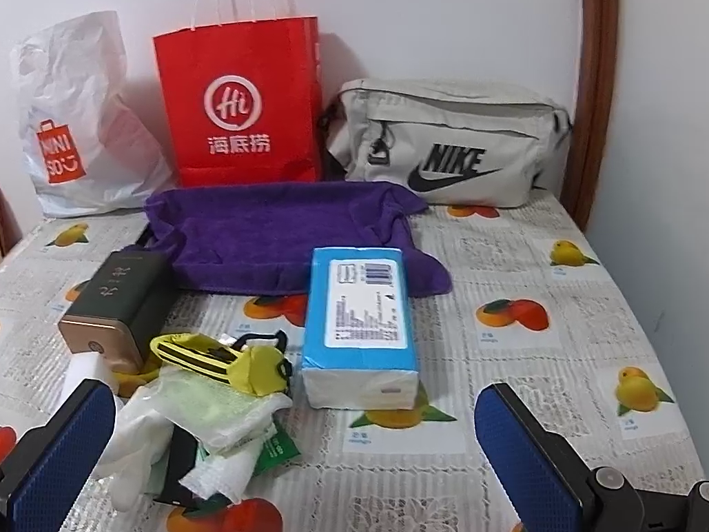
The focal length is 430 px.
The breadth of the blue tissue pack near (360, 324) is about 8.8 centimetres.
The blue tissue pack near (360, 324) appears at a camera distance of 33.9 centimetres.
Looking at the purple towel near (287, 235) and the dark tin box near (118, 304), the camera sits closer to the dark tin box.
